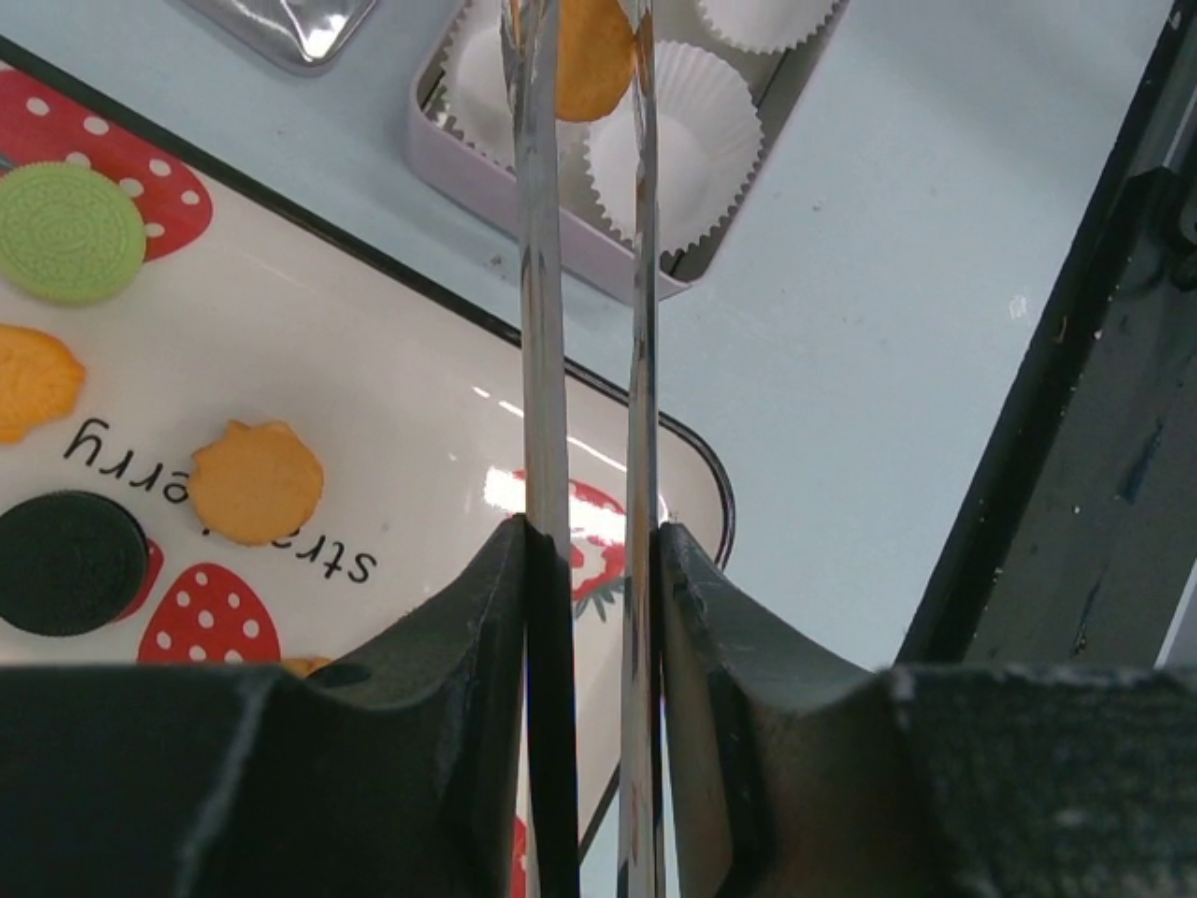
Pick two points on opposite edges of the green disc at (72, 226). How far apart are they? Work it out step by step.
Physical size ≈ 4.5 cm
Opposite edges: (72, 163), (72, 305)
Size in the image = 305 − 163 = 142 px
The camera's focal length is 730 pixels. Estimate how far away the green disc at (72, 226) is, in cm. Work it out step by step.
Distance from the camera = focal length × physical size ÷ size in the image = 730 × 4.5 ÷ 142 = 23.1 cm
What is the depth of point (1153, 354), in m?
0.383
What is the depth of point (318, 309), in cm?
26.0
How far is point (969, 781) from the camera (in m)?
0.031
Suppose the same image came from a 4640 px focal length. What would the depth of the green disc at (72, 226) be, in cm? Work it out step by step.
Distance from the camera = focal length × physical size ÷ size in the image = 4640 × 4.5 ÷ 142 = 147.0 cm
